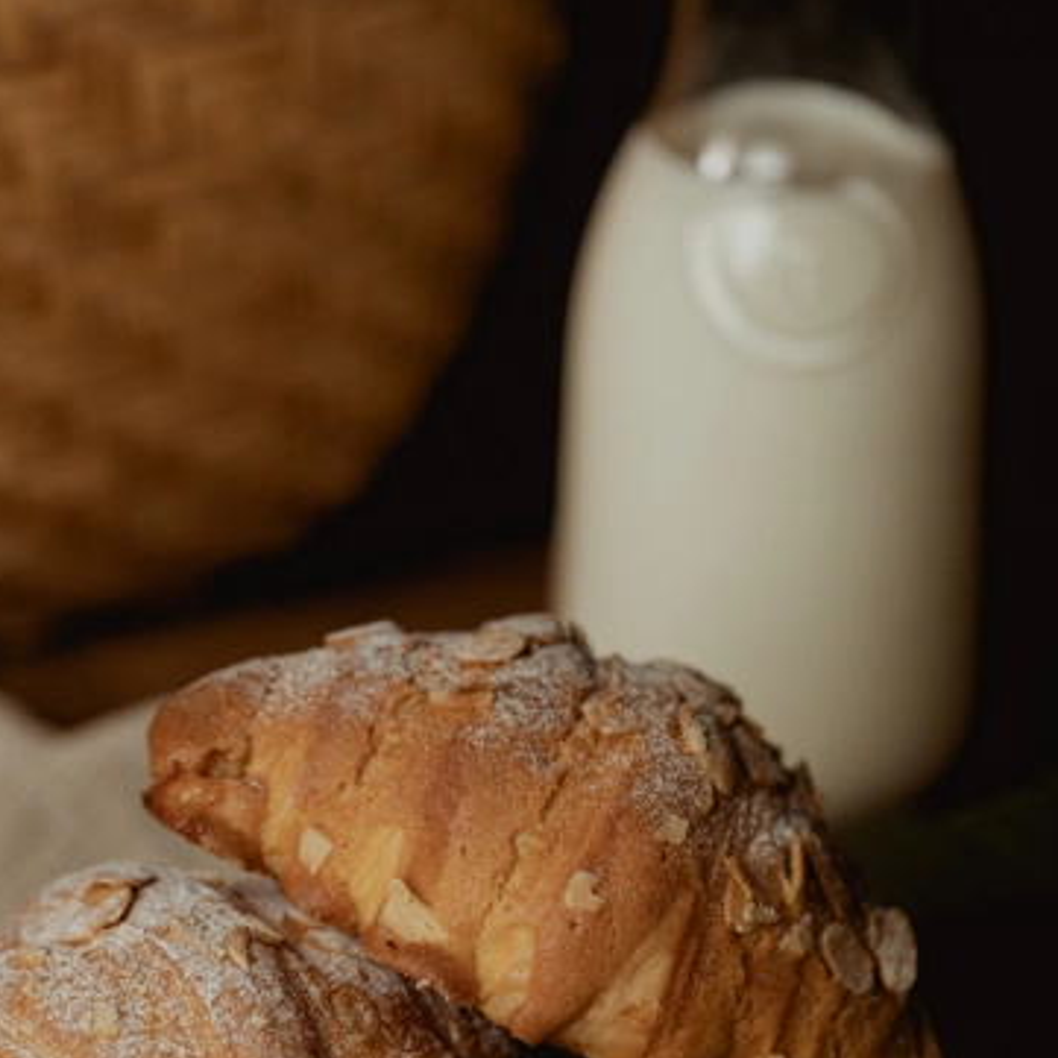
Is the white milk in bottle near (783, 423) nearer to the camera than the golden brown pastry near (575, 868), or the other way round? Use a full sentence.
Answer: Between the white milk in bottle near (783, 423) and the golden brown pastry near (575, 868), the nearer to the camera turns out to be the golden brown pastry.
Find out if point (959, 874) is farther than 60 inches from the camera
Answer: no
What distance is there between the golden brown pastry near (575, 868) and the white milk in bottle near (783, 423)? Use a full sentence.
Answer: The 3D distance between the golden brown pastry near (575, 868) and the white milk in bottle near (783, 423) comes to 20.7 centimetres.
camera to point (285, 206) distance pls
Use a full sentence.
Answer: The estimated depth of point (285, 206) from the camera is 80.7 centimetres.
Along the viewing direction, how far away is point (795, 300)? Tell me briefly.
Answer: The z-distance from the camera to point (795, 300) is 69.6 centimetres.
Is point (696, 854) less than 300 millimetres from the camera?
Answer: no
